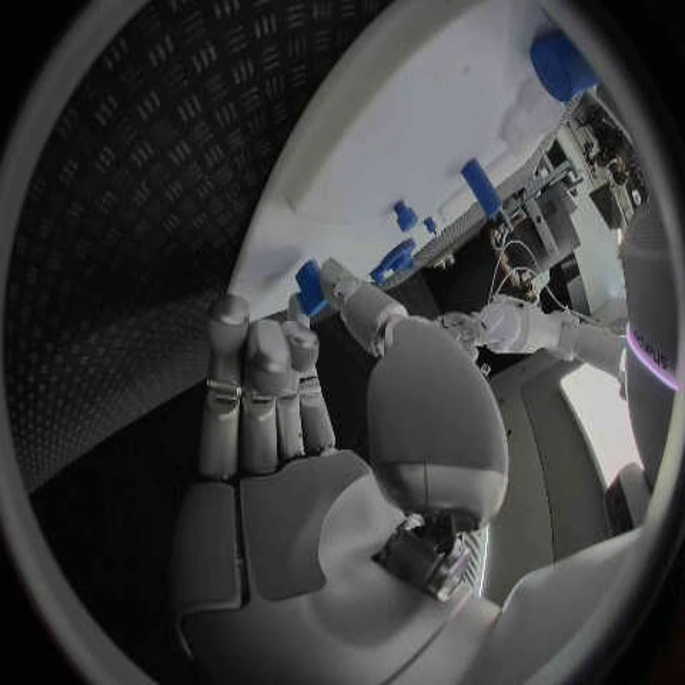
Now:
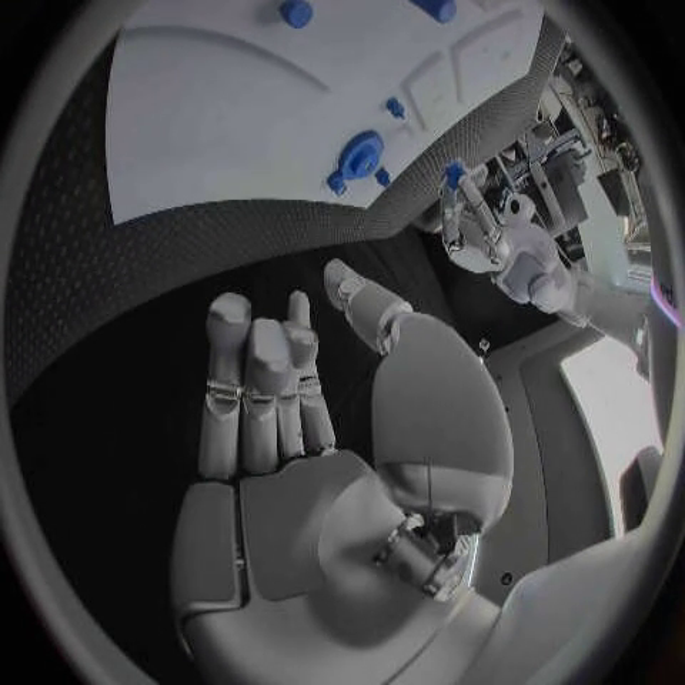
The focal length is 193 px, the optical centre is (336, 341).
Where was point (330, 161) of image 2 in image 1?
[376, 263]
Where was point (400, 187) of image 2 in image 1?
[416, 255]
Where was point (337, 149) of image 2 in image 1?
[383, 255]
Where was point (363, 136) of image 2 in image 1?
[403, 245]
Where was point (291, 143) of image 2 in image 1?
[357, 262]
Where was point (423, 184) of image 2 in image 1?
[433, 247]
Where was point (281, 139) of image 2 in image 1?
[352, 262]
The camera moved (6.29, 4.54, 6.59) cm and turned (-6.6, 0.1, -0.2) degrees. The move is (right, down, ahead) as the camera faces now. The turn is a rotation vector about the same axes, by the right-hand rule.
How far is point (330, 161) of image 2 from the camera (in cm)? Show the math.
Same point in image 1: (376, 263)
Lens distortion: too large to triangulate
Depth ≈ 18.2 cm
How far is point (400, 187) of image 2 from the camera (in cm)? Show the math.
Same point in image 1: (416, 255)
Lens distortion: too large to triangulate
Depth ≈ 35.7 cm
